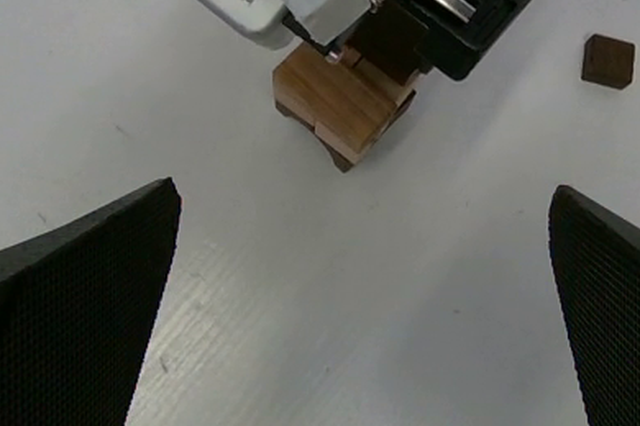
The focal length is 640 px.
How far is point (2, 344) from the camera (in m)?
0.083
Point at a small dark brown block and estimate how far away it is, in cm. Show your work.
Position in the image: (608, 56)
Edges: (585, 56), (633, 68)
Size in the image = sqrt((633 - 585)**2 + (68 - 56)**2) = 49 px
Actual size ~ 3.2 cm
Distance = focal length * actual size / size in the image = 640 * 3.2 / 49 = 41.8 cm
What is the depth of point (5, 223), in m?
0.355
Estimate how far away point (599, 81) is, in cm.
42.7
